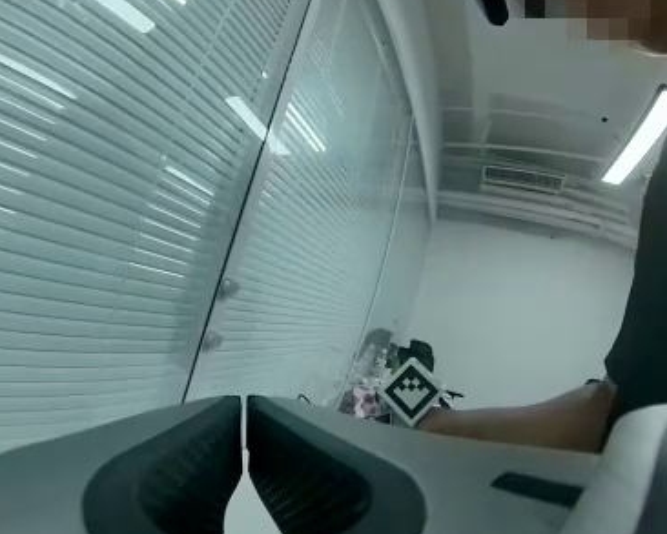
Query: Where along the depth axis is the point at (113, 379), counting from the camera?
a) 71.2 cm
b) 47.3 cm
c) 20.8 cm
d) 31.4 cm
Result: d) 31.4 cm
Query: Find the depth of the point at (108, 212).
a) 12.2 cm
b) 26.6 cm
c) 5.6 cm
Result: b) 26.6 cm
Query: Distance, the point at (108, 212) to the point at (418, 341)?
a) 386.6 cm
b) 178.9 cm
Result: a) 386.6 cm
